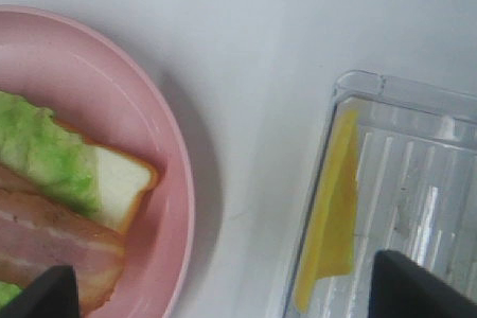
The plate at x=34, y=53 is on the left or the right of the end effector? Left.
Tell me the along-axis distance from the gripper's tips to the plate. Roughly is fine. 19 centimetres.
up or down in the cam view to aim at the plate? Up.
